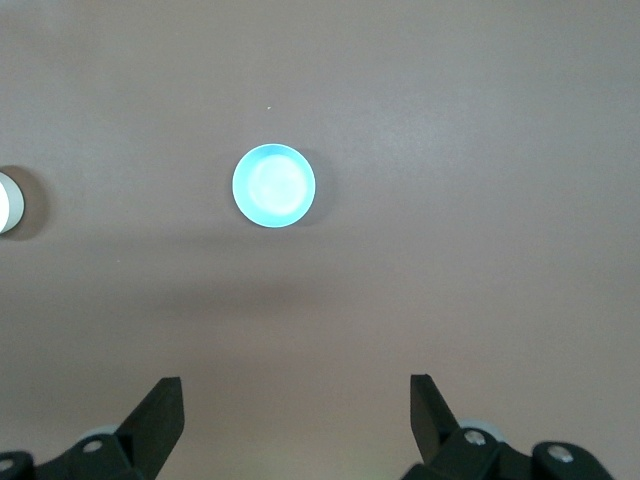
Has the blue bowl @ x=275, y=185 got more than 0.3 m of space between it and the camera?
yes
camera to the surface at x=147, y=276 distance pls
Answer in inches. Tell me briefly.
From where the picture was taken, the surface at x=147, y=276 is about 24.9 in away.
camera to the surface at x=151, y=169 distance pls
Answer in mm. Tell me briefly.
Looking through the camera, the surface at x=151, y=169 is about 606 mm away.
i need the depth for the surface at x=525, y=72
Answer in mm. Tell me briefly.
From where the picture was taken, the surface at x=525, y=72 is about 562 mm away.
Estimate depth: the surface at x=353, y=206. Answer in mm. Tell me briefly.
Seen from the camera, the surface at x=353, y=206 lies at a depth of 604 mm.
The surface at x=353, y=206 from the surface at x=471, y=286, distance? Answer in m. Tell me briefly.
The surface at x=471, y=286 lies at a distance from the surface at x=353, y=206 of about 0.228 m.
